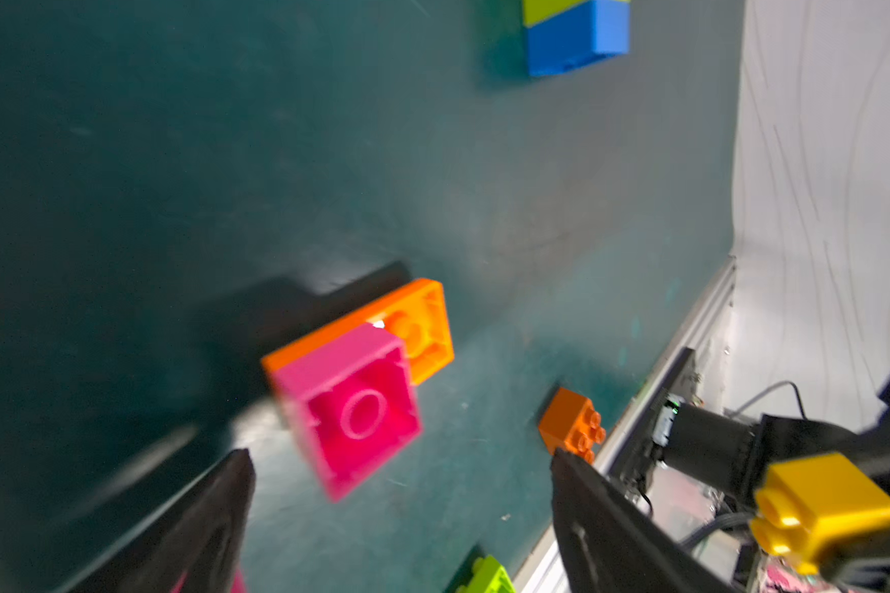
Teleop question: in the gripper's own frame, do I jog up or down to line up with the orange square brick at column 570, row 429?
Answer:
down
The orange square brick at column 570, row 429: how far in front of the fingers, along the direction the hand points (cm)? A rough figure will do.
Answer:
8 cm
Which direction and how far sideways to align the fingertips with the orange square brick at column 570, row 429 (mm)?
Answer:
right by 97 mm
